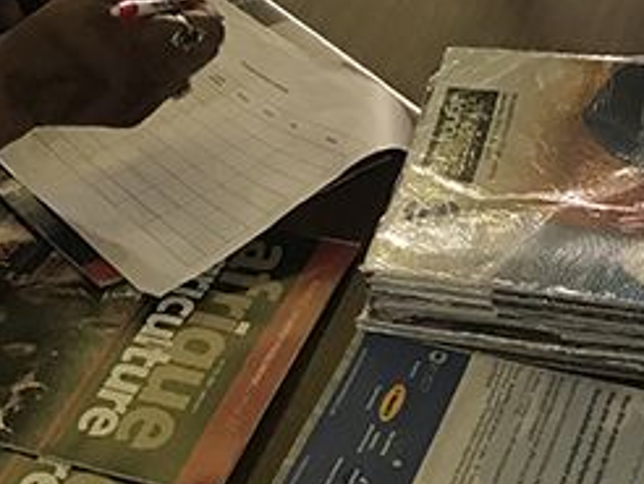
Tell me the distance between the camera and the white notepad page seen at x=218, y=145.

1.39 m

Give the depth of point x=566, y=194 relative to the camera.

1.28 m

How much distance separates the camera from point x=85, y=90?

1.29 m

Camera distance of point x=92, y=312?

1.29 m

